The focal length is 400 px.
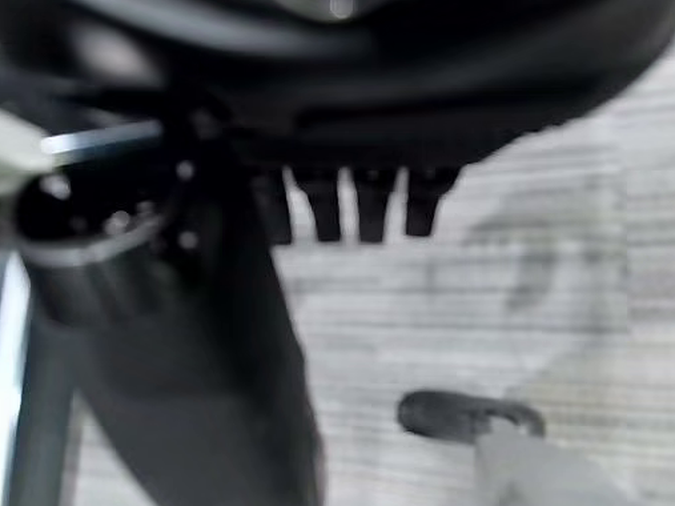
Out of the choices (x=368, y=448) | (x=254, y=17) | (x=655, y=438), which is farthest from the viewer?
(x=368, y=448)

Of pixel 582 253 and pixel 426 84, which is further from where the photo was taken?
pixel 582 253

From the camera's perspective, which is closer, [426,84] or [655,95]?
[426,84]

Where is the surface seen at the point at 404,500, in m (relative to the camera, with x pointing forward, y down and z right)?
(0.580, 0.357, 0.096)

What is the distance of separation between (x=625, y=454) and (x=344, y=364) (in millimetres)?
396

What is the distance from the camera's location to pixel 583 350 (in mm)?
505

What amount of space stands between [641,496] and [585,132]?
0.475 metres

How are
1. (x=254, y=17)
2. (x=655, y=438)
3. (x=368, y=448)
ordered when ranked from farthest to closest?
(x=368, y=448) → (x=655, y=438) → (x=254, y=17)

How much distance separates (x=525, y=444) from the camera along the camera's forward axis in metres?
0.320

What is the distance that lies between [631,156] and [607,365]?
0.283 m

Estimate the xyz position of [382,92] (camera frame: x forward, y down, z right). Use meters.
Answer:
(0.065, -0.026, 0.007)

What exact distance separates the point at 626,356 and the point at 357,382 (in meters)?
0.377

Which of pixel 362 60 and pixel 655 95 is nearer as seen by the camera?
pixel 362 60

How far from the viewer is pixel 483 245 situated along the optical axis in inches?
22.99

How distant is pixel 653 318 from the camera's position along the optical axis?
0.479 meters

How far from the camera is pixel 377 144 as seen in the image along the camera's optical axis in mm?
79

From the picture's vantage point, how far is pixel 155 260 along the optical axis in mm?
60

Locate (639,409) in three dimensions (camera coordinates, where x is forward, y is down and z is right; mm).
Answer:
(471, 193, 373)

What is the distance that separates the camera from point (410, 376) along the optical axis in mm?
603

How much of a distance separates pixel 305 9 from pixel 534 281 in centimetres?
56.2

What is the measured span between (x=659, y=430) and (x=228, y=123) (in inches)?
24.12

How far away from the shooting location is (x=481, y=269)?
579 millimetres

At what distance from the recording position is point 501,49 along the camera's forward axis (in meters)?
0.068
